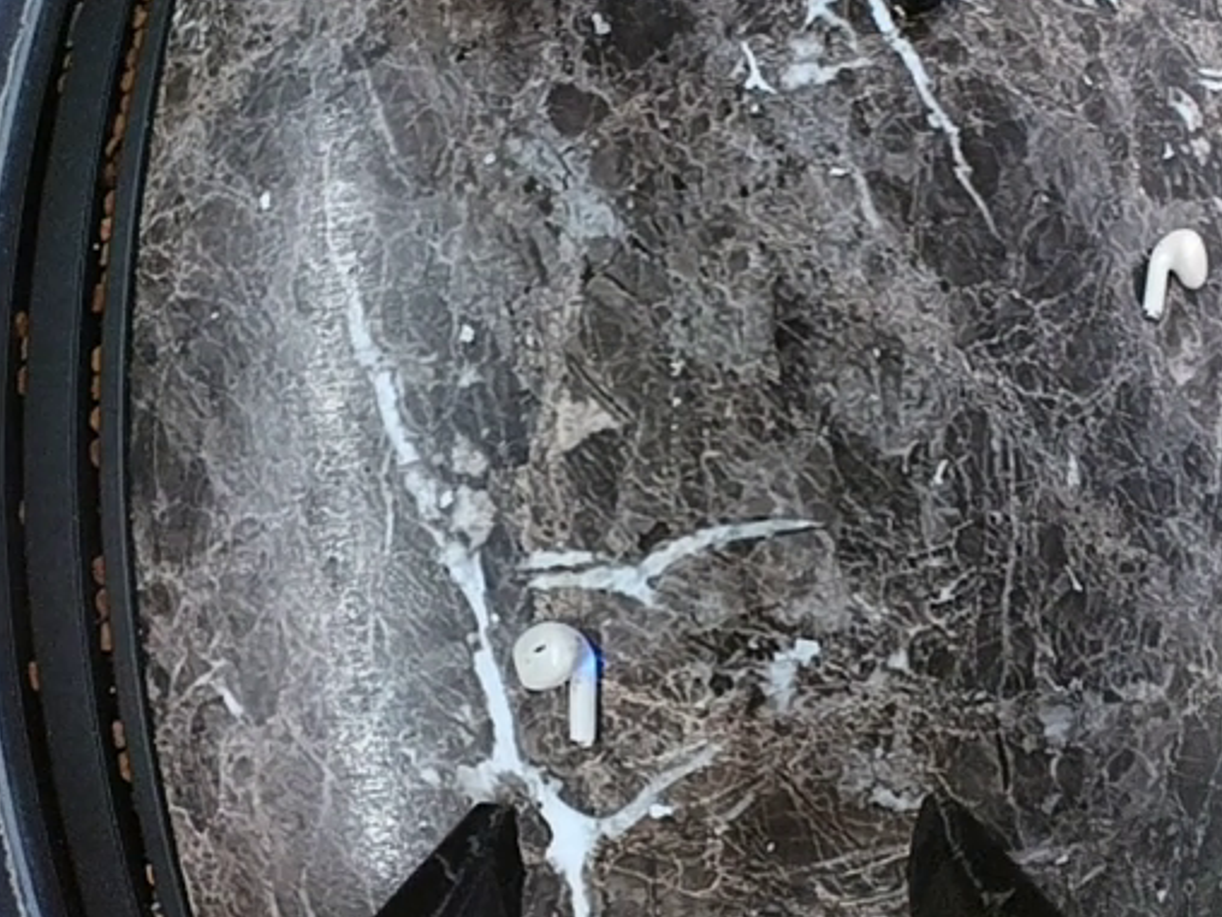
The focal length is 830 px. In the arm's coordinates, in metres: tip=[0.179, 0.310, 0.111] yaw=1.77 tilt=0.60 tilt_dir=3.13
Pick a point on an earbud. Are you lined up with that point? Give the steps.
Earbud: at (552, 655)
Where the gripper would land if it went straight down: (659, 698)
Offset right in the image ≈ -0.025 m
Offset up in the image ≈ 0.010 m
Image right, in the arm's axes = (cos(yaw), sin(yaw)) = (cos(1.77), sin(1.77)) = (-0.198, 0.980)
Image up, in the arm's axes = (-sin(yaw), cos(yaw)) = (-0.980, -0.198)
Move = offset right * image right + offset up * image up = -0.025 * (-0.198, 0.980) + 0.010 * (-0.980, -0.198) = (-0.005, -0.026) m
Goal = tip + move = (0.179, 0.310) + (-0.005, -0.026) = (0.174, 0.284) m
Length of the move = sqrt((-0.005)^2 + (-0.026)^2) = 0.026 m
Lined up (within 0.02 m)? 0.026 >= 0.02, so no
